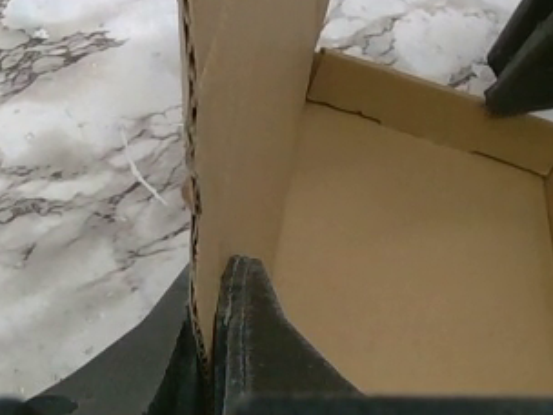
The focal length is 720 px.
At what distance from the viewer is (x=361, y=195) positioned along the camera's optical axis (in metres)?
0.316

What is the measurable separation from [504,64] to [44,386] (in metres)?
0.243

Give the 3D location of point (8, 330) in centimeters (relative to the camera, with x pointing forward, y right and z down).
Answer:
(26.4, -10.0, 4.6)

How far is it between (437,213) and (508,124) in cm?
5.7

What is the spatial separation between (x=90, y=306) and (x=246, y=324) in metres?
0.186

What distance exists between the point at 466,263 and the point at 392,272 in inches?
1.44

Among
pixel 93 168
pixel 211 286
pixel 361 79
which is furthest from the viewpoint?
pixel 361 79

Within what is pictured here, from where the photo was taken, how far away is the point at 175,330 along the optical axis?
10.2cm

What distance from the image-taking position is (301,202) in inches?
12.01

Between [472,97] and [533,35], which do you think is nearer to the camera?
[533,35]

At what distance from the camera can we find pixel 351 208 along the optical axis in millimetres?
311

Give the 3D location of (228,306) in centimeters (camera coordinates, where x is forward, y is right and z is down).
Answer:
(11.3, -0.8, 1.6)

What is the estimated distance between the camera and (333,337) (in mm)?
274

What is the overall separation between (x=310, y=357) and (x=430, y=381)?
0.196 meters

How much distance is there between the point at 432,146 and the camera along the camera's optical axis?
0.344 m

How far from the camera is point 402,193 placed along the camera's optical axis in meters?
0.323

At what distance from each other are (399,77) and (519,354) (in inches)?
5.13

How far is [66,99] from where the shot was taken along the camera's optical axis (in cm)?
31.3

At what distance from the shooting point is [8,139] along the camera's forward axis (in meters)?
0.298

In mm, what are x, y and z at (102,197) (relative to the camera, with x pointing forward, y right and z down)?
(297, -73, -4)

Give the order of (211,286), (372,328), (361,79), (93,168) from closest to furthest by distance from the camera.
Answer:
(211,286) < (372,328) < (93,168) < (361,79)

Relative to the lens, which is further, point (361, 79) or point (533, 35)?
point (361, 79)

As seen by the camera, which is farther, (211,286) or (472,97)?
(472,97)
